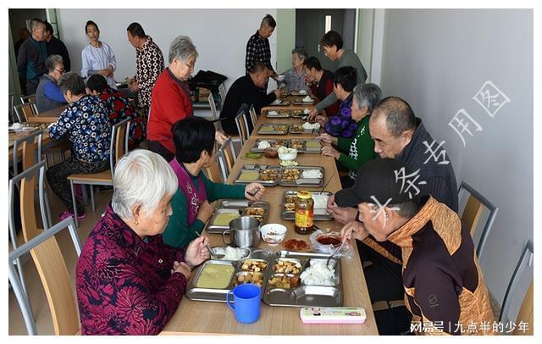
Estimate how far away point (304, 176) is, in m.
2.285
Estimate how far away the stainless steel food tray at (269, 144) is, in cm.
305.5
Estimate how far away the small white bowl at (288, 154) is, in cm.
264.5
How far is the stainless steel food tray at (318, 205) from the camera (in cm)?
188.3
